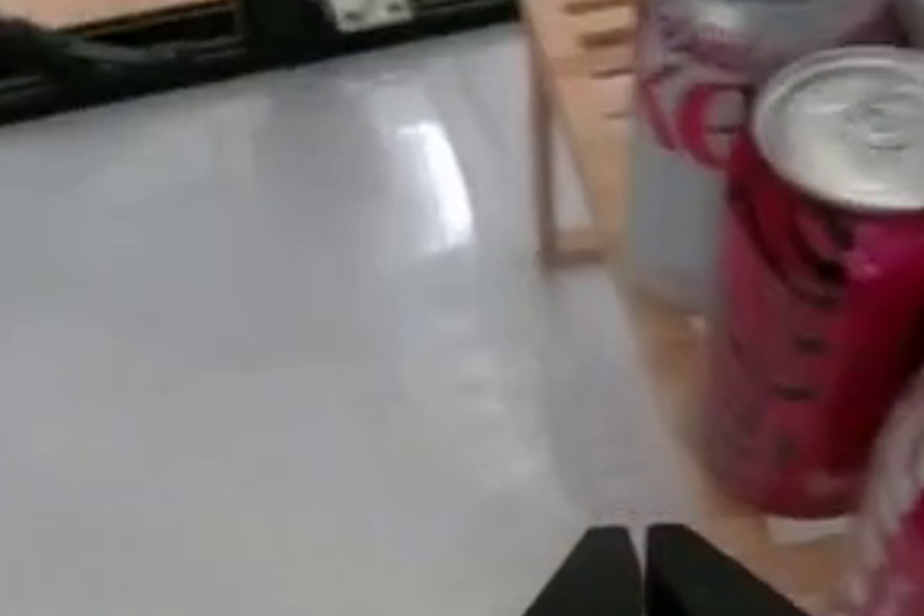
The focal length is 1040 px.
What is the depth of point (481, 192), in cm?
64.6
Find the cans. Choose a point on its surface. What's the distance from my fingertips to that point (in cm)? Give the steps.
Where the fingertips would meet: pixel (637, 594), depth ≈ 10.9 cm
Cans: pixel (874, 261), depth ≈ 21.4 cm
Ahead = object depth - fingertip depth = 21.4 - 10.9 = 10.5 cm
Right of the fingertips ≈ 5.9 cm
Down from the fingertips ≈ -5.1 cm
Straight-line distance = √(ahead² + right² + down²) = √(10.5² + 5.9² + (-5.1)²) = 13.1 cm
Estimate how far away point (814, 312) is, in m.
0.23
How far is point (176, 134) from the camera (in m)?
0.69
